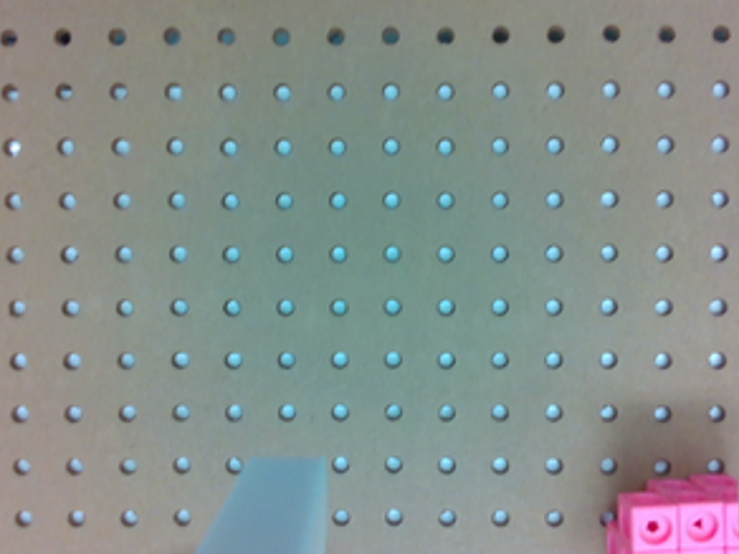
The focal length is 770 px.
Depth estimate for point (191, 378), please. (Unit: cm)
Roughly 36.2 cm
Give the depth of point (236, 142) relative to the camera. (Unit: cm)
Roughly 35.8 cm
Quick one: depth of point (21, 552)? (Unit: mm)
Roughly 365 mm
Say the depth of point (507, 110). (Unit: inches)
Roughly 14.1 in
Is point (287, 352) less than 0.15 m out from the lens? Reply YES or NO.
NO
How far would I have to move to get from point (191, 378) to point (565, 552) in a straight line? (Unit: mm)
Roughly 193 mm
